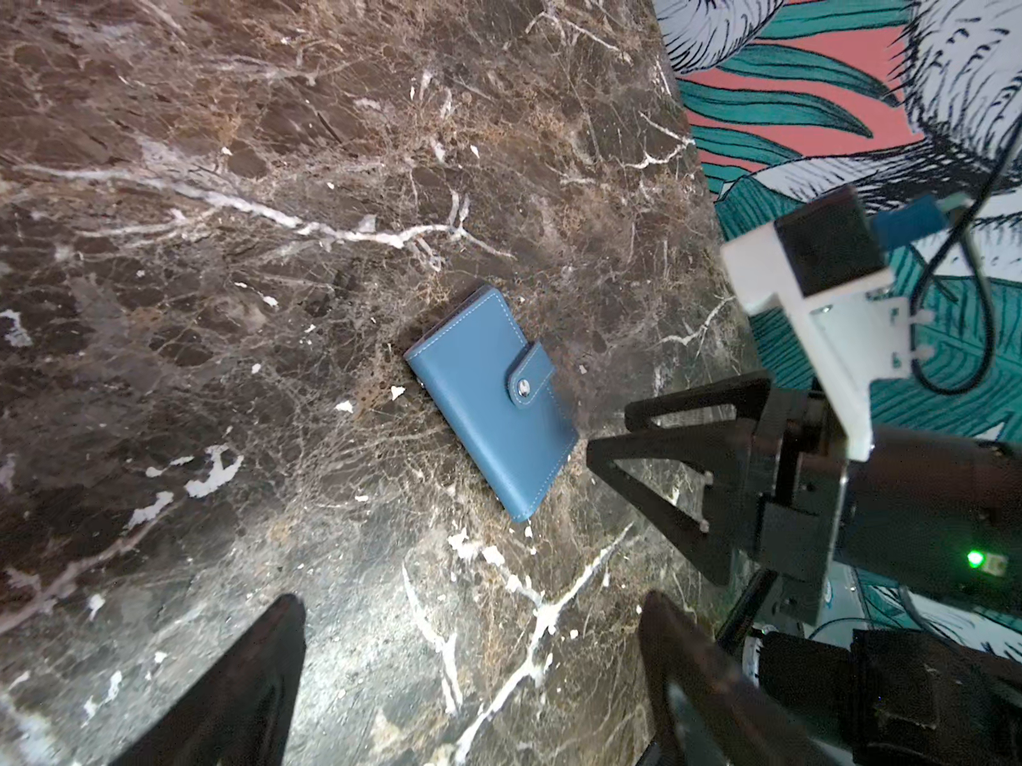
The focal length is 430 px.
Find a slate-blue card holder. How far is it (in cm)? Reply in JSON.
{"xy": [486, 373], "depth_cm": 23.4}
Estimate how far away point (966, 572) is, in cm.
14.5
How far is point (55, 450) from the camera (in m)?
0.142
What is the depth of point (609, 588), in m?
0.285
